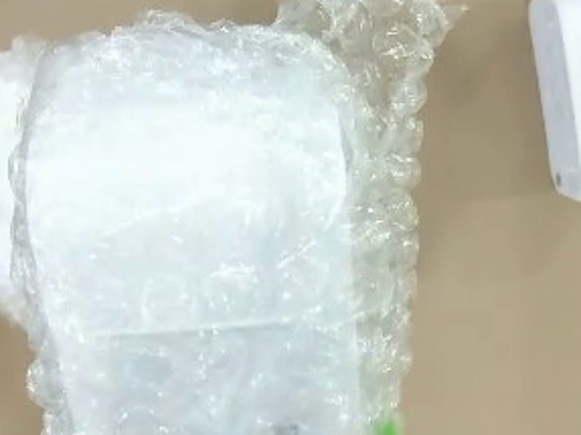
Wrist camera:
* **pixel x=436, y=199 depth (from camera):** 0.51 m
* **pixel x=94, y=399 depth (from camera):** 0.10 m
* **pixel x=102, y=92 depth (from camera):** 0.10 m
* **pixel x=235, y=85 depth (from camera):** 0.10 m
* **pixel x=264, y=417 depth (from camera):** 0.10 m
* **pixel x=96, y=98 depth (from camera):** 0.10 m
